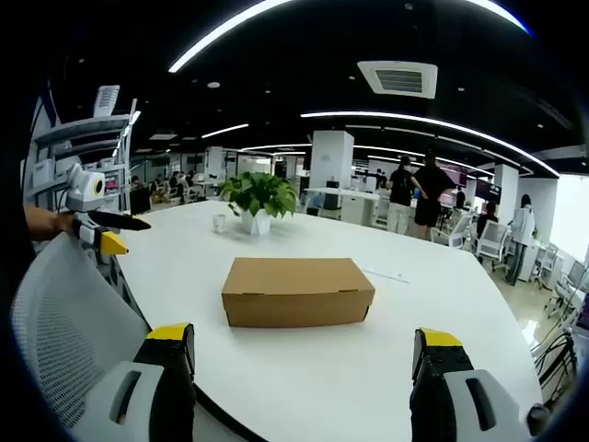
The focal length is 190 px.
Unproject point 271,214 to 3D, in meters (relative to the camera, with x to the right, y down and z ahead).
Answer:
(-0.138, -0.104, 0.848)

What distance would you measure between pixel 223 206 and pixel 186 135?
5.332 metres

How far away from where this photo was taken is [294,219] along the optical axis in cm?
125.2

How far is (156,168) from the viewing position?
15.780ft

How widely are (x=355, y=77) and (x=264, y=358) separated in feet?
10.978

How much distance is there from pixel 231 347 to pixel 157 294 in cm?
28.2

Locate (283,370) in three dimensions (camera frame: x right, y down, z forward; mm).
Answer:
(-30, 219, 266)

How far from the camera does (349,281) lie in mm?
389

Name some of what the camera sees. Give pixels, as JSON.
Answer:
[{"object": "grey mesh office chair", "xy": [64, 322]}]

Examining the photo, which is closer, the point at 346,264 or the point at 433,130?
the point at 346,264

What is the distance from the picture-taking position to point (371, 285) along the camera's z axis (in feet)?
1.218

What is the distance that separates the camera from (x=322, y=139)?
17.214 ft

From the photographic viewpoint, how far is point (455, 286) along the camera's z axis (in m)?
0.515

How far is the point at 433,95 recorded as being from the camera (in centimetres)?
168.5

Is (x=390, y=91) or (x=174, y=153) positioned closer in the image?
(x=390, y=91)

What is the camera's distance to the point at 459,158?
452.5cm

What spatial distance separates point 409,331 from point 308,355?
0.764 ft

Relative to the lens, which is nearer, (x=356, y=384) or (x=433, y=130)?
(x=356, y=384)
